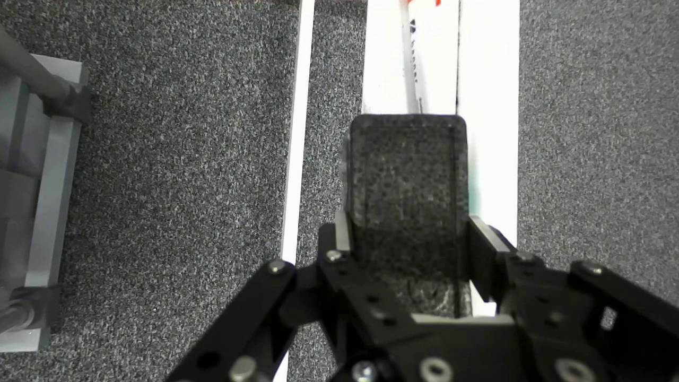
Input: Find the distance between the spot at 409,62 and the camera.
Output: 22cm
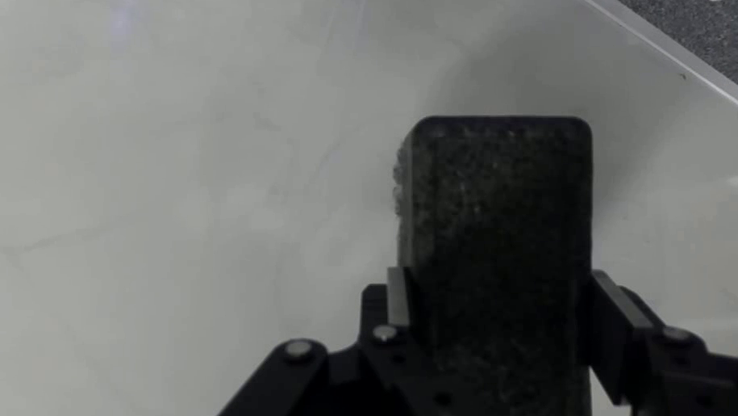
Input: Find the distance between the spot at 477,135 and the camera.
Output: 15cm
